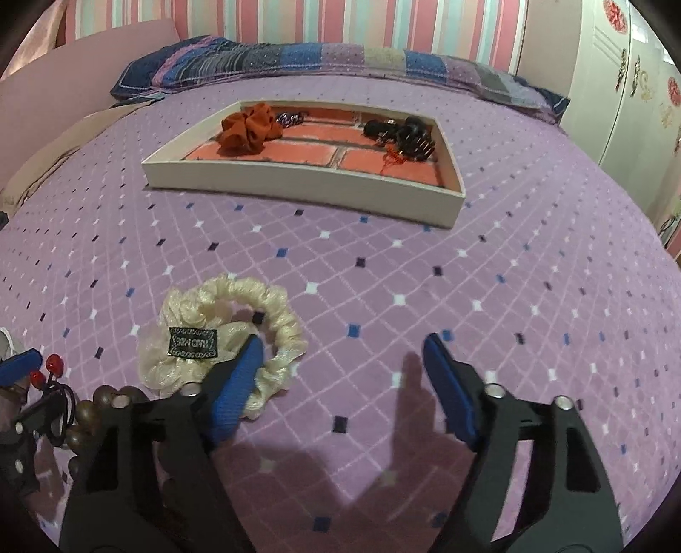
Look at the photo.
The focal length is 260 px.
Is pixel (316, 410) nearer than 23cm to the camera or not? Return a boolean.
True
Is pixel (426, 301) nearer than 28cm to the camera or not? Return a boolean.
True
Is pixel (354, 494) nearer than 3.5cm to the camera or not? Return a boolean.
False
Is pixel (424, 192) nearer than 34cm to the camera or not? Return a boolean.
True
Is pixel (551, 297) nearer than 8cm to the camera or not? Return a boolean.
False
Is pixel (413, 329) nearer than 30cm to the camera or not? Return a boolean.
True
